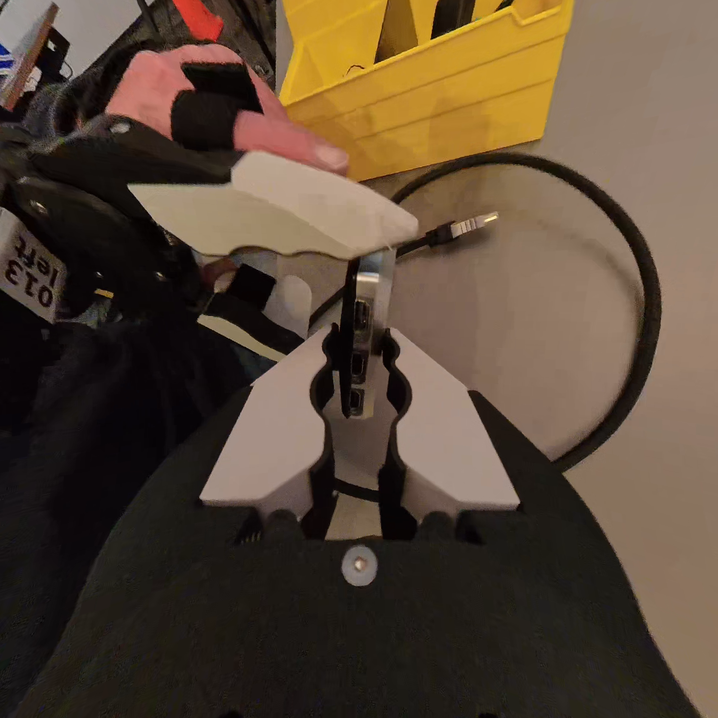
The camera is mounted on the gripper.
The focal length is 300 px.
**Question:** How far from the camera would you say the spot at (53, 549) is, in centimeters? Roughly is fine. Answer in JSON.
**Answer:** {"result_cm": 21}

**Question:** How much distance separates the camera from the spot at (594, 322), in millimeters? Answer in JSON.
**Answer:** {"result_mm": 203}

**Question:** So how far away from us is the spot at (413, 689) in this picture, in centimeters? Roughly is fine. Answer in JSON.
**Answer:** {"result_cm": 4}

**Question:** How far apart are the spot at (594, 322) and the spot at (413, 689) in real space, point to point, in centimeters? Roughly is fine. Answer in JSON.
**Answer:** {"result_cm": 23}

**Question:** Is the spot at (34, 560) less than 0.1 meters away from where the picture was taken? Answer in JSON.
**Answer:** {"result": false}

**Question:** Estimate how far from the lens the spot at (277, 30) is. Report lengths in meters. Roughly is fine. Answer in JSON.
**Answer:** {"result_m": 0.55}

